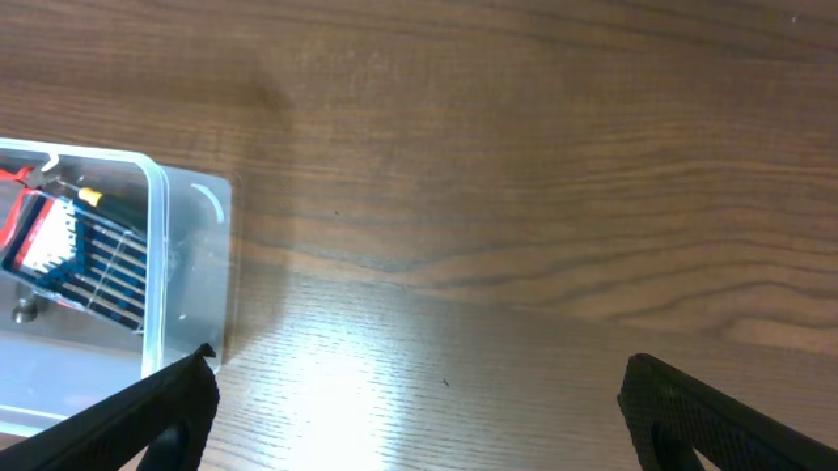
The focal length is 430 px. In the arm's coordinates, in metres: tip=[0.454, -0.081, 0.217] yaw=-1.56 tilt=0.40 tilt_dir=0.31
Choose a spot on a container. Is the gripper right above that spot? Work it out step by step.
Container: pixel (76, 353)
Going straight down, the gripper lands at: (454, 267)
Error right in the image ≈ -0.333 m
Error up in the image ≈ -0.086 m
Image right, in the arm's axes = (cos(yaw), sin(yaw)) = (cos(-1.56), sin(-1.56)) = (0.011, -1.000)
Image up, in the arm's axes = (-sin(yaw), cos(yaw)) = (1.000, 0.011)
Move = error right × image right + error up × image up = -0.333 × (0.011, -1.000) + (-0.086) × (1.000, 0.011) = (-0.090, 0.332) m
Goal = tip + move = (0.454, -0.081) + (-0.090, 0.332) = (0.364, 0.251) m
Length of the move = √((-0.090)² + 0.332²) = 0.344 m
Lined up (within 0.02 m)? 0.344 ≥ 0.02, so no
